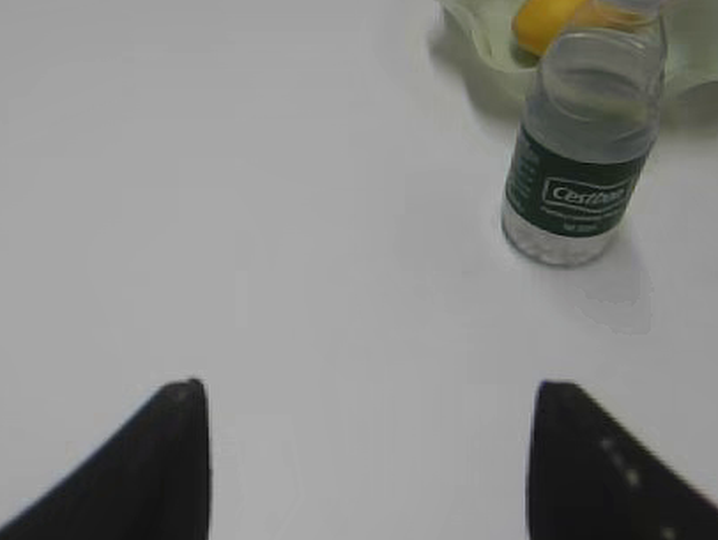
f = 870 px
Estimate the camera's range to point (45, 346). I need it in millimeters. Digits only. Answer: 408
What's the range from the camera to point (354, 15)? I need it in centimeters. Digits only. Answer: 59.3
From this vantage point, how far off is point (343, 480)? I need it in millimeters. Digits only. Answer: 374
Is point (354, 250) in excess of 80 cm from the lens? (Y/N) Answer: N
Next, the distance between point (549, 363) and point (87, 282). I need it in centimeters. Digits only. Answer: 22.8
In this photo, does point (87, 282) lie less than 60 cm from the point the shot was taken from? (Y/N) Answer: Y
